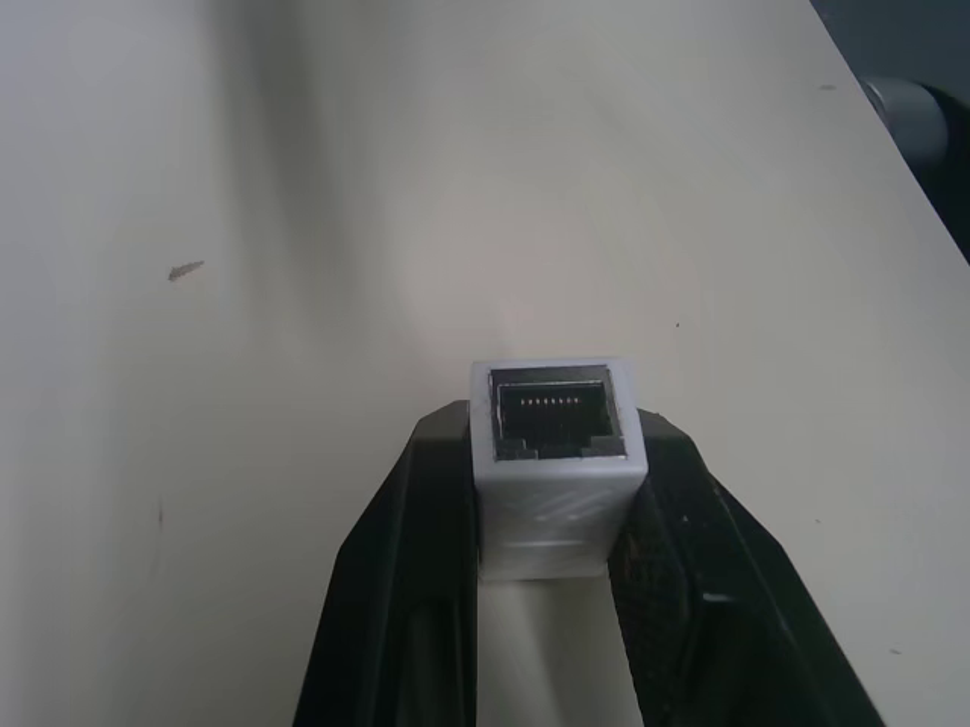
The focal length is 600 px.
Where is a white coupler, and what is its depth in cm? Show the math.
Position in the image: (549, 471)
Edge pixels: (473, 472), (647, 463)
Span in pixels = √((647 - 473)² + (472 - 463)²) = 174 px
Real span ≈ 2.1 cm
Distance from the camera = focal length · real span / span in pixels = 600 · 2.1 / 174 = 7.2 cm
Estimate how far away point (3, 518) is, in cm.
9.7
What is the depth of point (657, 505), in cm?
6.7
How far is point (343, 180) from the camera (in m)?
0.13
